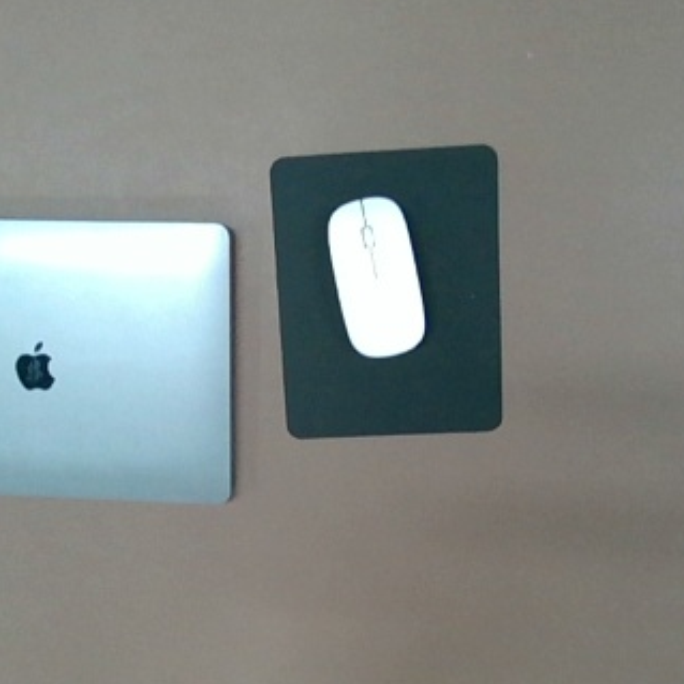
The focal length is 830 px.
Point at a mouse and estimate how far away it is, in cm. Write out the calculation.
Pixel: (376, 277)
Opposite edges: (361, 200), (392, 356)
Span in pixels = sqrt((392 - 361)**2 + (356 - 200)**2) = 159 px
True span ~ 11.3 cm
Depth = focal length * true span / span in pixels = 830 * 11.3 / 159 = 59.0 cm
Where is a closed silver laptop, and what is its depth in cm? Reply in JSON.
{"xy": [39, 361], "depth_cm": 63.4}
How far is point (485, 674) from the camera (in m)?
0.674
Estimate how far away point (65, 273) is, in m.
0.619
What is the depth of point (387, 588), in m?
0.664
